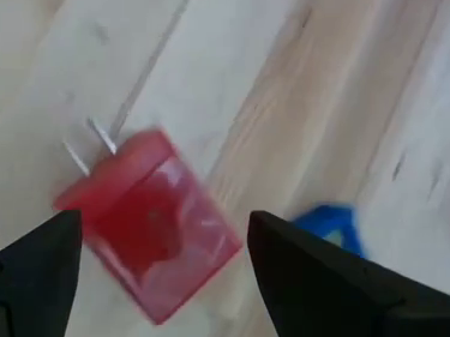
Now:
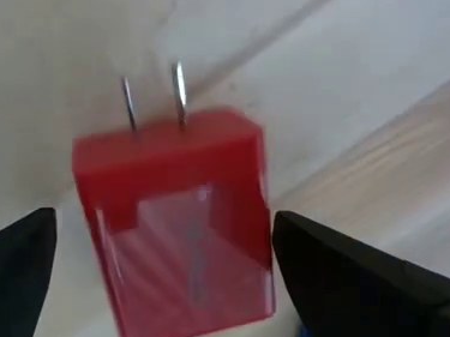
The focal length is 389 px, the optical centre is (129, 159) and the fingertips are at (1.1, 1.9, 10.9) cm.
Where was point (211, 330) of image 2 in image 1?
[204, 281]
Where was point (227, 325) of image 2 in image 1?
[213, 272]
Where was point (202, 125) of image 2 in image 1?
[127, 147]
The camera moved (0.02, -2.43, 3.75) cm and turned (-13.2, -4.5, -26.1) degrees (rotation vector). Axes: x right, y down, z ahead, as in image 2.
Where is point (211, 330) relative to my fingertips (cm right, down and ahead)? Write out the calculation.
In image 1: (204, 281)
Lens distortion: small
Corrected for the turn = (204, 281) rotated by (13.2, 4.5, 26.1) degrees = (191, 218)
Shift in y = 218 - 330 = -112 px
Pixels from centre = 218 - 159 = 59 px
Depth = (focal length * move down - pixels from centre * move ahead) / shift = (389 * (-2.43) - 59 * 3.75) / (-112) = (-945.27 - 221.25) / (-112) = -1166.52 / (-112) = 10.4 cm
Right of the camera = (x - centre x) * depth / focal length = (211 - 129) * 10.4 / 389 = 2.2 cm
Down from the camera = (y - centre y) * depth / focal length = (330 - 159) * 10.4 / 389 = 4.6 cm
Offset = (right, down, depth) - fingertips = (2.2, 4.6, 10.4) - (1.1, 1.9, 10.9) = (1.1, 2.7, -0.5) cm
Between the fingers? no
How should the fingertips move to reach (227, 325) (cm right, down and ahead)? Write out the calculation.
In image 1: (213, 272)
Lens distortion: small
Corrected for the turn = (213, 272) rotated by (13.2, 4.5, 26.1) degrees = (203, 214)
Shift in y = 214 - 325 = -111 px
Pixels from centre = 214 - 159 = 55 px
Depth = (focal length * move down - pixels from centre * move ahead) / shift = (389 * (-2.43) - 55 * 3.75) / (-111) = (-945.27 - 206.25) / (-111) = -1151.52 / (-111) = 10.4 cm
Right of the camera = (x - centre x) * depth / focal length = (227 - 129) * 10.4 / 389 = 2.6 cm
Down from the camera = (y - centre y) * depth / focal length = (325 - 159) * 10.4 / 389 = 4.4 cm
Offset = (right, down, depth) - fingertips = (2.6, 4.4, 10.4) - (1.1, 1.9, 10.9) = (1.5, 2.5, -0.5) cm
Between the fingers? no
